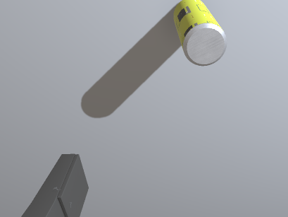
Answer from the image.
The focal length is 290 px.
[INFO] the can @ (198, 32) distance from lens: 0.32 m
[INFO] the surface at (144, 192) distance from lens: 0.67 m
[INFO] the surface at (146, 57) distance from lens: 0.48 m
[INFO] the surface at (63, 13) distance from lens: 0.45 m
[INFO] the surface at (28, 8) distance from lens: 0.44 m
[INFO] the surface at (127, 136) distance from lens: 0.58 m
